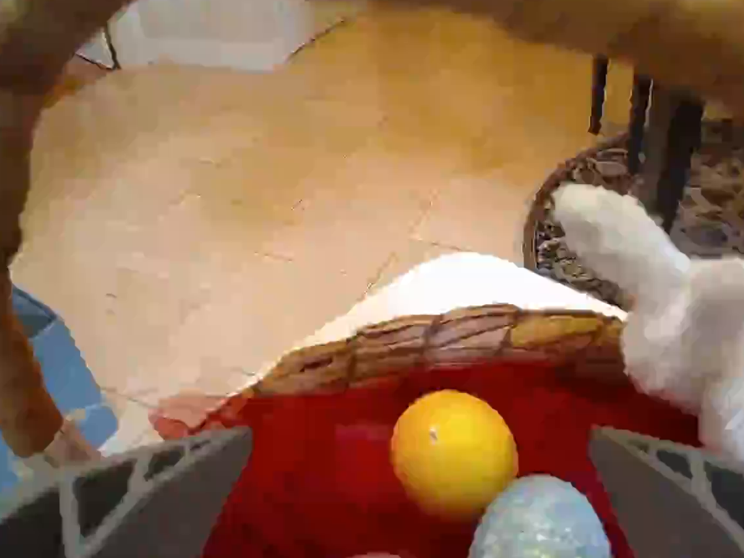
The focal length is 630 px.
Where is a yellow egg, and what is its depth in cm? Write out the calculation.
Pixel: (450, 444)
Endpoints: (411, 495), (493, 409)
Size in pixels = √((493 − 411)² + (495 − 409)²) = 119 px
Real size ≈ 3.7 cm
Depth = focal length × real size ÷ size in pixels = 630 × 3.7 ÷ 119 = 19.6 cm
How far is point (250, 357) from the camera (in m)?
1.52
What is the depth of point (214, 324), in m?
1.61
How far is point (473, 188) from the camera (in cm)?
205.5
